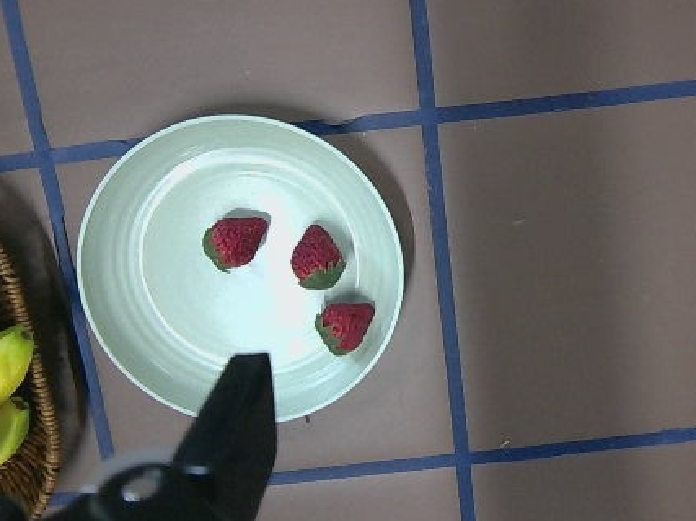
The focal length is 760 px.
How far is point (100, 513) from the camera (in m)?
0.094
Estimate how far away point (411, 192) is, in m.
0.464
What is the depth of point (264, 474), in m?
0.135
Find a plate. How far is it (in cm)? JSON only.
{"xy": [170, 315], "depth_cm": 46.9}
